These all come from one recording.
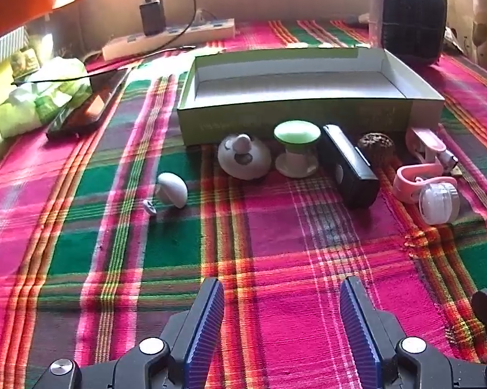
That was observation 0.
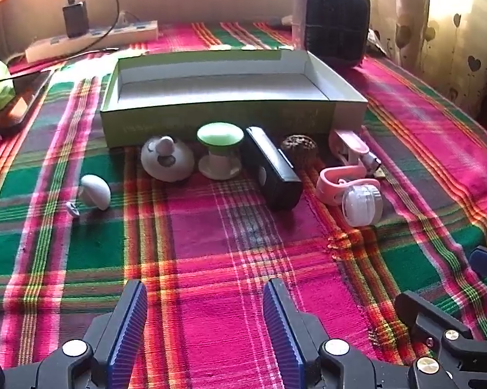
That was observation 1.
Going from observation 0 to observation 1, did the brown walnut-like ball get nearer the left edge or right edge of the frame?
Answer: left edge
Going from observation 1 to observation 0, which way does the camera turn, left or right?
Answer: left
